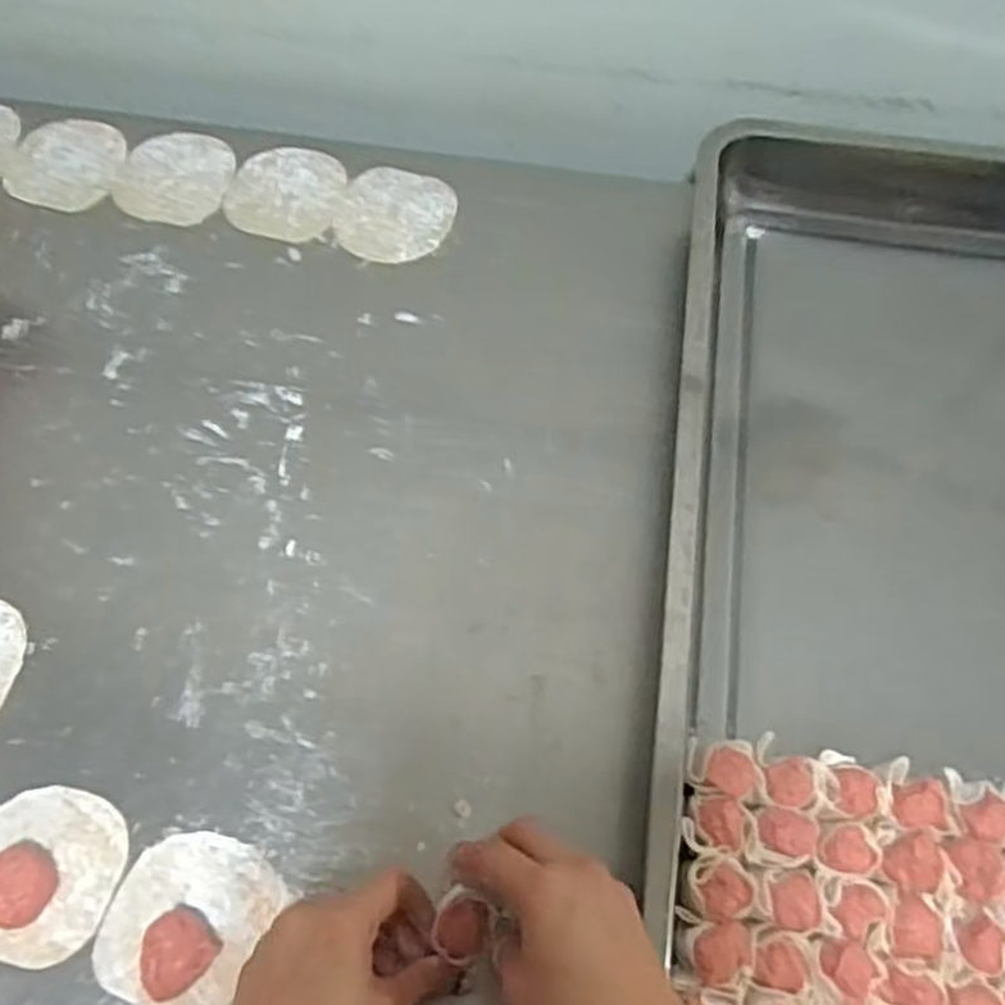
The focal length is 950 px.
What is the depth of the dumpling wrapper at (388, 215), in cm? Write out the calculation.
Opposite edges: (335, 214), (456, 214)
Real size ≈ 8.6 cm
Size in pixels = 456 - 335 = 121 px
Depth = focal length * real size / size in pixels = 950 * 8.6 / 121 = 67.5 cm
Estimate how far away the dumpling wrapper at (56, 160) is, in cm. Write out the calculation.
Opposite edges: (6, 166), (121, 166)
Real size ≈ 8.4 cm
Size in pixels = 121 - 6 = 115 px
Depth = focal length * real size / size in pixels = 950 * 8.4 / 115 = 69.4 cm
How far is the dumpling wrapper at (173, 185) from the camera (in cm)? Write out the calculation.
Opposite edges: (115, 180), (231, 179)
Real size ≈ 8.4 cm
Size in pixels = sqrt((231 - 115)^2 + (180 - 179)^2) = 116 px
Depth = focal length * real size / size in pixels = 950 * 8.4 / 116 = 68.8 cm
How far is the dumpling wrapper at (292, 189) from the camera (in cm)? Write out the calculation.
Opposite edges: (226, 195), (342, 195)
Real size ≈ 8.4 cm
Size in pixels = 342 - 226 = 116 px
Depth = focal length * real size / size in pixels = 950 * 8.4 / 116 = 68.8 cm
